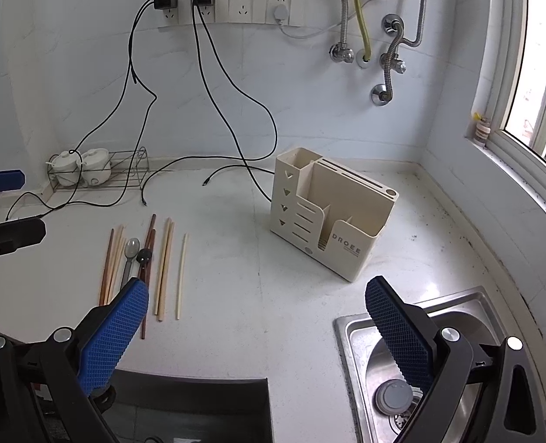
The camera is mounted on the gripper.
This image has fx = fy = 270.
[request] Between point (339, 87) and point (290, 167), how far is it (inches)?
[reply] 13.8 inches.
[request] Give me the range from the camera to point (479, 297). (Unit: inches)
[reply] 17.7 inches.
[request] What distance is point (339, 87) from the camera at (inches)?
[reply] 24.8 inches.
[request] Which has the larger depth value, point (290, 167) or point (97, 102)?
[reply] Point (97, 102).
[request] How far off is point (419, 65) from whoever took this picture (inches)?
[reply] 23.2 inches.
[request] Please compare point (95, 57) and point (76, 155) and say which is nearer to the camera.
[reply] Point (95, 57).
